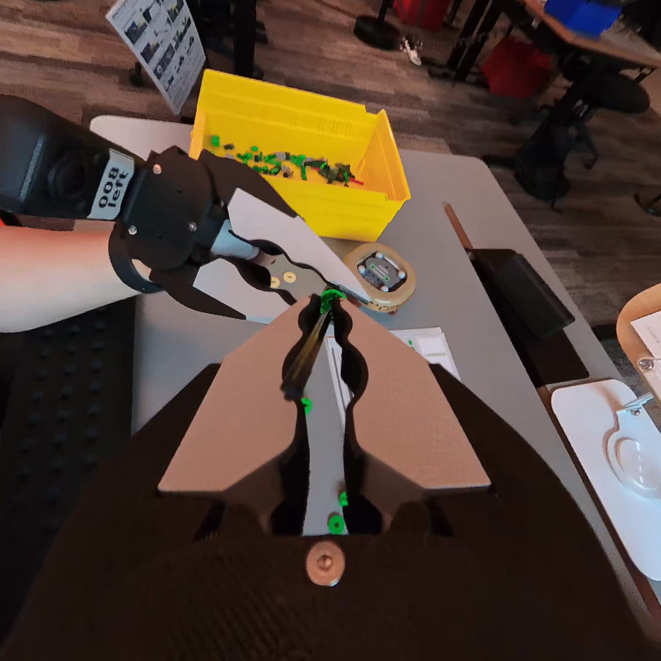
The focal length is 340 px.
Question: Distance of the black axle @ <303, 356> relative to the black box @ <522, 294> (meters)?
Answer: Approximately 0.524m.

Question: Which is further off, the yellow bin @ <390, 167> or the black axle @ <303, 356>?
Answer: It would be the yellow bin.

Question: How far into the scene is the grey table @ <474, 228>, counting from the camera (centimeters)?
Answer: Maybe 62.9cm.

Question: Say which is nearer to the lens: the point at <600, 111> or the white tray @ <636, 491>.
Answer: The white tray @ <636, 491> is closer to the camera.

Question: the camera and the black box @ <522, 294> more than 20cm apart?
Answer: Yes

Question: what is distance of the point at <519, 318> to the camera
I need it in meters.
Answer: The depth is 0.541m.

